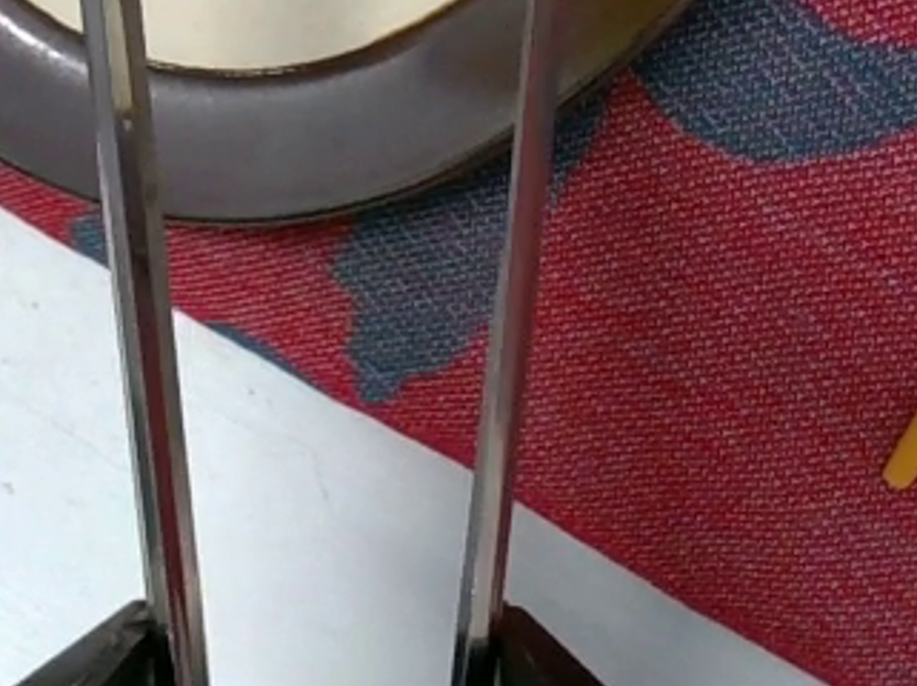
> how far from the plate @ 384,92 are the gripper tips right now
About 93 mm.
